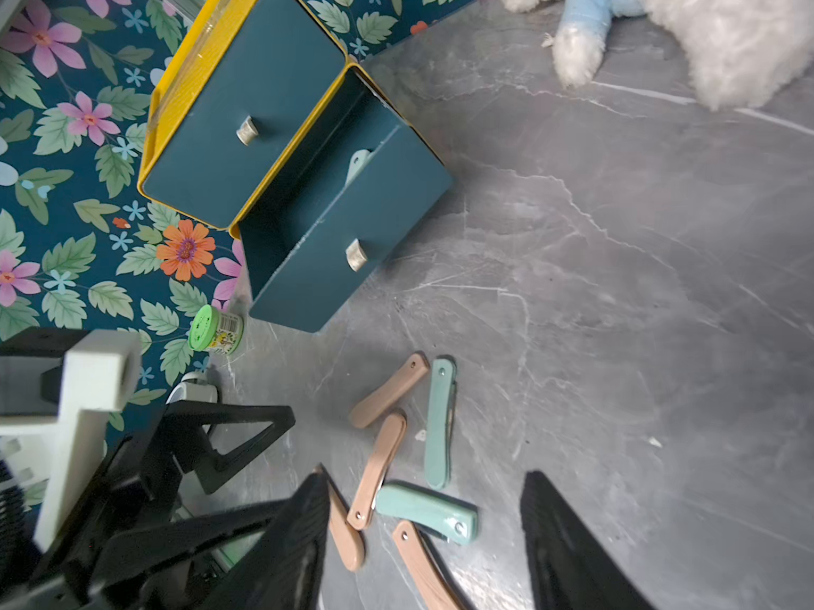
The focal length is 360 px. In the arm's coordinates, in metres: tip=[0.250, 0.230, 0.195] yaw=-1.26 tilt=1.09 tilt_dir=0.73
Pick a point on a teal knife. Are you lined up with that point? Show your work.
Teal knife: pixel (449, 518)
Spot straight below the gripper: (599, 490)
Error right in the picture ≈ -0.109 m
Error up in the picture ≈ -0.020 m
Picture right, in the arm's axes = (cos(yaw), sin(yaw)) = (cos(-1.26), sin(-1.26)) = (0.306, -0.952)
Picture up, in the arm's axes = (-sin(yaw), cos(yaw)) = (0.952, 0.306)
Move = error right × picture right + error up × picture up = -0.109 × (0.306, -0.952) + (-0.020) × (0.952, 0.306) = (-0.052, 0.098) m
Target = tip + move = (0.250, 0.230) + (-0.052, 0.098) = (0.198, 0.328) m
Distance to move = √((-0.052)² + 0.098²) = 0.111 m
Lined up (within 0.02 m)? 0.111 ≥ 0.02, so no
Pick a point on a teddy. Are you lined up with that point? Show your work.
Teddy: pixel (751, 26)
Spot straight below the gripper: (599, 490)
Error right in the picture ≈ 0.147 m
Error up in the picture ≈ 0.230 m
Picture right, in the arm's axes = (cos(yaw), sin(yaw)) = (cos(-1.26), sin(-1.26)) = (0.306, -0.952)
Picture up, in the arm's axes = (-sin(yaw), cos(yaw)) = (0.952, 0.306)
Move = error right × picture right + error up × picture up = 0.147 × (0.306, -0.952) + 0.230 × (0.952, 0.306) = (0.264, -0.070) m
Target = tip + move = (0.250, 0.230) + (0.264, -0.070) = (0.514, 0.160) m
Distance to move = √(0.264² + (-0.070)²) = 0.273 m
Lined up (within 0.02 m)? 0.273 ≥ 0.02, so no
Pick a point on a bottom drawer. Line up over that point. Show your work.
Bottom drawer: pixel (293, 272)
Spot straight below the gripper: (599, 490)
Error right in the picture ≈ -0.157 m
Error up in the picture ≈ 0.138 m
Picture right, in the arm's axes = (cos(yaw), sin(yaw)) = (cos(-1.26), sin(-1.26)) = (0.306, -0.952)
Picture up, in the arm's axes = (-sin(yaw), cos(yaw)) = (0.952, 0.306)
Move = error right × picture right + error up × picture up = -0.157 × (0.306, -0.952) + 0.138 × (0.952, 0.306) = (0.083, 0.192) m
Target = tip + move = (0.250, 0.230) + (0.083, 0.192) = (0.333, 0.422) m
Distance to move = √(0.083² + 0.192²) = 0.209 m
Lined up already (within 0.02 m)? 0.209 ≥ 0.02, so no
